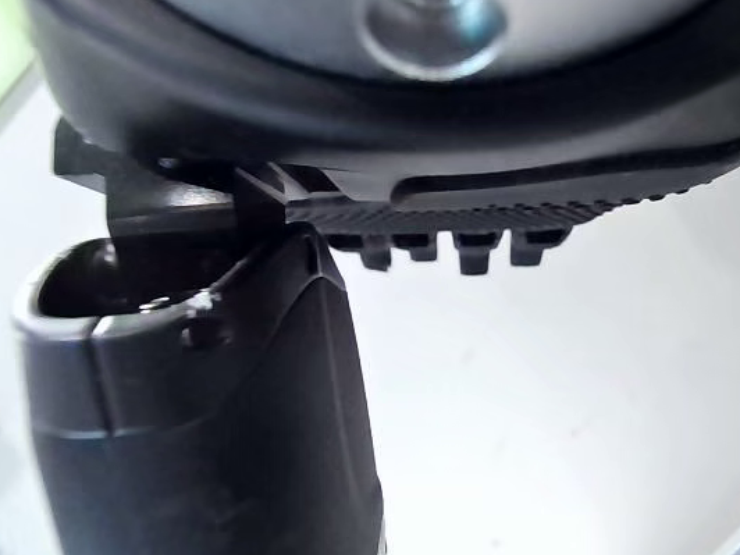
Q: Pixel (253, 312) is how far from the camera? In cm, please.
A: Roughly 6 cm.
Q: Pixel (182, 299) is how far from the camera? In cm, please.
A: Roughly 5 cm.
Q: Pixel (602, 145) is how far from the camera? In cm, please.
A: Roughly 6 cm.
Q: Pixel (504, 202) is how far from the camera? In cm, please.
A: Roughly 7 cm.
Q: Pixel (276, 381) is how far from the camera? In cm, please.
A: Roughly 6 cm.
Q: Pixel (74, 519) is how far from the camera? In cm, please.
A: Roughly 5 cm.
